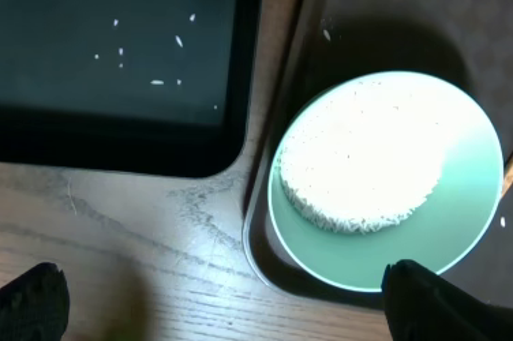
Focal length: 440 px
**Question:** Which half of the photo should I crop off to remove the part of the pale-green bowl at pixel [434, 238], right or left?
**Answer:** Right.

**Question:** Poking the pale-green bowl at pixel [434, 238] so it moves toward the image's vertical centre line: left or right side?
**Answer:** Right.

